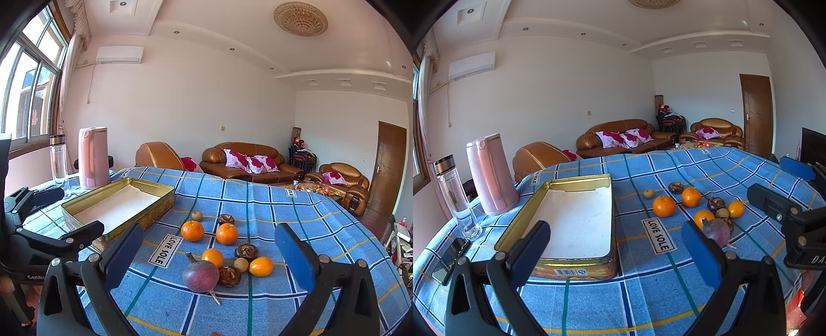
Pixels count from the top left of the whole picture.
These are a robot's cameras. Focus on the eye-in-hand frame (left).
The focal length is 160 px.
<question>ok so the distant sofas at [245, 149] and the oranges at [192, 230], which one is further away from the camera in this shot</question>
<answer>the distant sofas</answer>
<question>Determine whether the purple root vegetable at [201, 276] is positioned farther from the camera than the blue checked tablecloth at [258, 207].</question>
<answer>no</answer>
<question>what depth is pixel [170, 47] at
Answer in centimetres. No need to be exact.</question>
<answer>about 207 centimetres</answer>
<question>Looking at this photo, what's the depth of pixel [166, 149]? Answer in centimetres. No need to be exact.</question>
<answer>about 155 centimetres</answer>
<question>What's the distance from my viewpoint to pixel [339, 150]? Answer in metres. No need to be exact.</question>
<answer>about 2.91 metres</answer>
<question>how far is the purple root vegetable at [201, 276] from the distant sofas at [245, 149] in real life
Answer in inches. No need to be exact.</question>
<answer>about 121 inches</answer>
